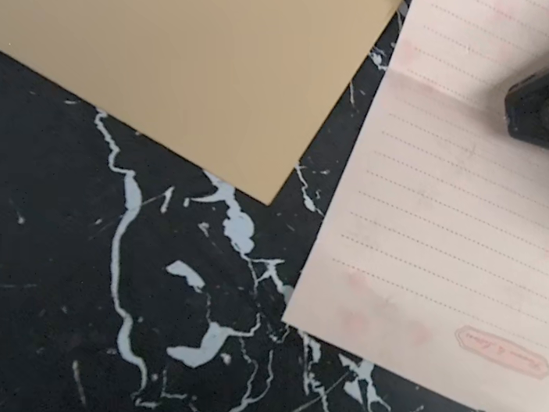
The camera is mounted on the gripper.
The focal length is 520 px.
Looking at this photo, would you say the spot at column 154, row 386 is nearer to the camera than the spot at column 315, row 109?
Yes
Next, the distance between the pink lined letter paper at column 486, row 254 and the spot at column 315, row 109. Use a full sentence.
The 3D distance between the pink lined letter paper at column 486, row 254 and the spot at column 315, row 109 comes to 7.6 centimeters.
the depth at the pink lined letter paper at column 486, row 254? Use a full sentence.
In this image, the depth of the pink lined letter paper at column 486, row 254 is roughly 16.7 centimeters.
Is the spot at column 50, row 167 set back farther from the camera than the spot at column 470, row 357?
Yes
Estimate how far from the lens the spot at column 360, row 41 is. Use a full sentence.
By my estimate, the spot at column 360, row 41 is 20.0 centimeters from the camera.
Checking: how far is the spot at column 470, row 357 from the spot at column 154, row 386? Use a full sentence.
As the crow flies, the spot at column 470, row 357 to the spot at column 154, row 386 is 9.0 centimeters.
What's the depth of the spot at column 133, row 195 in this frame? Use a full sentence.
In this image, the depth of the spot at column 133, row 195 is roughly 17.6 centimeters.
